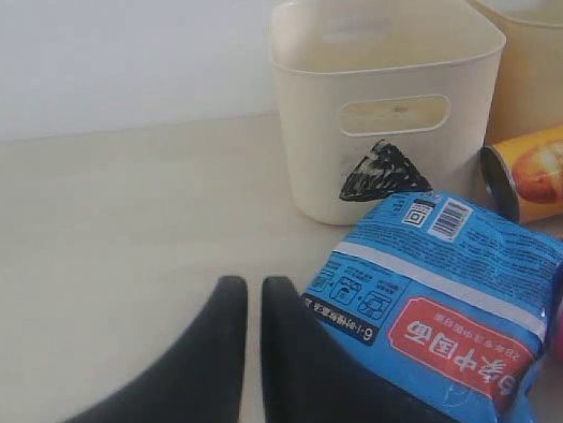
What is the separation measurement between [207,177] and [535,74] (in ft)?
1.042

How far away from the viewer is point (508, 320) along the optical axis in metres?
0.273

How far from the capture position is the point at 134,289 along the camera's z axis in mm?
416

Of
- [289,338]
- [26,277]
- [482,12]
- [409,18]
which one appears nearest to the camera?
[289,338]

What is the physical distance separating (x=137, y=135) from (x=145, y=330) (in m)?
0.353

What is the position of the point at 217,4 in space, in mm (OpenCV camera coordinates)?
(-74, -239, 603)

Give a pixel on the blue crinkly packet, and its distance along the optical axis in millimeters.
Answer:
[434, 317], 280 millimeters

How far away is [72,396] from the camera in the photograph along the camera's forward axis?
0.335 meters

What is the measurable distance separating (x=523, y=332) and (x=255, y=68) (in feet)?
1.555

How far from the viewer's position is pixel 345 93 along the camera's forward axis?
365 millimetres

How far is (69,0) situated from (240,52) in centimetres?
20.4

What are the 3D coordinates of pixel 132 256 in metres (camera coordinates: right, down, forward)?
(-0.128, 0.038, 0.452)

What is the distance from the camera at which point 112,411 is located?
0.210 ft

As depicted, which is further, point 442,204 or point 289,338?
point 442,204

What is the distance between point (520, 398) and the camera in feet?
0.840

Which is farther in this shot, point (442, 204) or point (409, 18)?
point (409, 18)

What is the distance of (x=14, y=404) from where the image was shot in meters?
0.334

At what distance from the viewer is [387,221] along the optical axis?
1.111 ft
